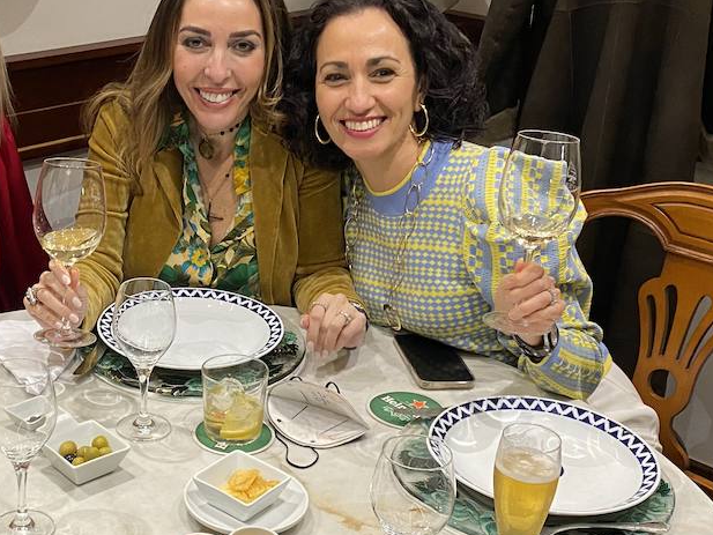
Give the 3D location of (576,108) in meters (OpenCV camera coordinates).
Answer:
(0.52, -0.39, 2.77)

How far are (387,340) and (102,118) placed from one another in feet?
2.39

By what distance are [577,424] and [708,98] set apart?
138 centimetres

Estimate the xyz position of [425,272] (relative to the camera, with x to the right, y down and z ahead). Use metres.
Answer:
(0.12, 0.01, 1.94)

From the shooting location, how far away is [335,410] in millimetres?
1590

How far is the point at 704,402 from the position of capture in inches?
125

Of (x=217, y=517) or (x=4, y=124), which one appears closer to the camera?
(x=217, y=517)

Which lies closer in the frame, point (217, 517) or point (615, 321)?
point (217, 517)

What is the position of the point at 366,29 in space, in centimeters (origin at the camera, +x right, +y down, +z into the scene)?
(1, -41, 191)

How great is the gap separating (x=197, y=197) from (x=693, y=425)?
174 cm

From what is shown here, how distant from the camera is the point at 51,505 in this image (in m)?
1.33

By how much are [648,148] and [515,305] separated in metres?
1.15

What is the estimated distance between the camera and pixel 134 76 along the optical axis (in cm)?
210

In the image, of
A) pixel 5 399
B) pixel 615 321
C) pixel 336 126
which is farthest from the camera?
pixel 615 321

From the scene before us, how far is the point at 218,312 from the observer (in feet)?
6.11

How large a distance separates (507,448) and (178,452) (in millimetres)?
471

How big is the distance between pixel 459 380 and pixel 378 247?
0.39 m

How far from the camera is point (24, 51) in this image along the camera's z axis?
261cm

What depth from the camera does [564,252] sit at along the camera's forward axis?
6.22 feet

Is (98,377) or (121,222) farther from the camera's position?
(121,222)

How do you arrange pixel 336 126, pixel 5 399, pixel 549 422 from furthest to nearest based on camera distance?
pixel 336 126 > pixel 549 422 > pixel 5 399

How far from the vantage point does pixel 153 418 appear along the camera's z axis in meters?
1.54

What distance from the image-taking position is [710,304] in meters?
2.07
